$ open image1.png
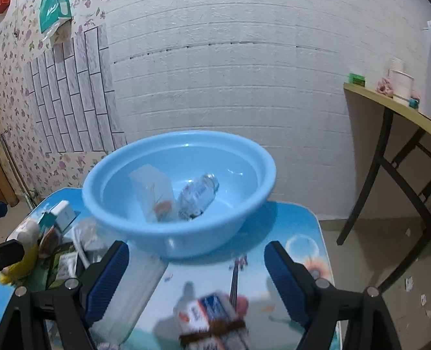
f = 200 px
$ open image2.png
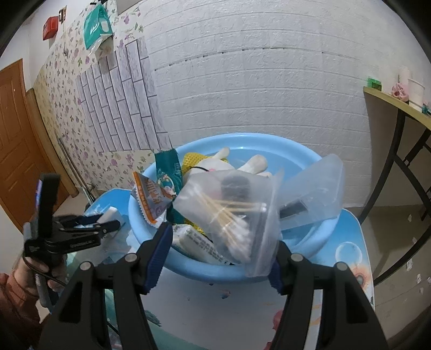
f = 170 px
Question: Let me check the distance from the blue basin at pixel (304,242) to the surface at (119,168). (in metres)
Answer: About 1.169 m

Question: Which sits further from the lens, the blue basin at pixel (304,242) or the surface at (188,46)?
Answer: The surface at (188,46)

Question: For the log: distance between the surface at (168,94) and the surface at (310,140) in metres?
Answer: About 0.633 m

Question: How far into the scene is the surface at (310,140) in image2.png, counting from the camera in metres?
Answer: About 0.583 m

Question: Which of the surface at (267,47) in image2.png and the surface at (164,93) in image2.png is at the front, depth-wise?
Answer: The surface at (267,47) in image2.png

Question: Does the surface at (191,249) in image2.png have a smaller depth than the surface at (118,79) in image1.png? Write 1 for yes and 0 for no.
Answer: 1

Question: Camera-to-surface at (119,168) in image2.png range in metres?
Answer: About 1.011 m

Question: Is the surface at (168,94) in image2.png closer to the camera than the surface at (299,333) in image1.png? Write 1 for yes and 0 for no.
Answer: 0

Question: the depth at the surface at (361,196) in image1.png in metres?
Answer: About 0.672 m

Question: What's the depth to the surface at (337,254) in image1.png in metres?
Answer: About 0.792 m

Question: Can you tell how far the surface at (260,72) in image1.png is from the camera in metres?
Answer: About 0.601 m

